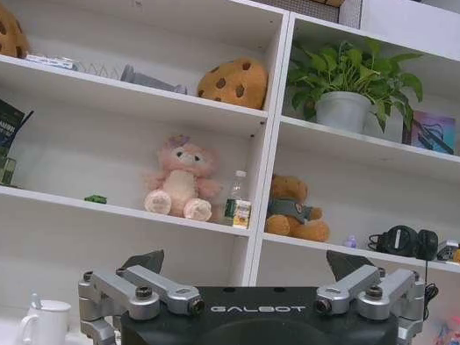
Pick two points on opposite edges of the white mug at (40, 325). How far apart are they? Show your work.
True size ≈ 10.1 cm
Edge pixels: (21, 321), (66, 332)
Apparent size = √((66 − 21)² + (332 − 321)²) = 46 px
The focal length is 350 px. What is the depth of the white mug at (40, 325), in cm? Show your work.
Distance from the camera = focal length × true size ÷ apparent size = 350 × 10.1 ÷ 46 = 76.8 cm
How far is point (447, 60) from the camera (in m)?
1.14
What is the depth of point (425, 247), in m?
1.04
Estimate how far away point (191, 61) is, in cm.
124.0
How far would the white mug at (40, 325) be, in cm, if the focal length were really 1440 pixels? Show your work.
Distance from the camera = focal length × true size ÷ apparent size = 1440 × 10.1 ÷ 46 = 316.2 cm
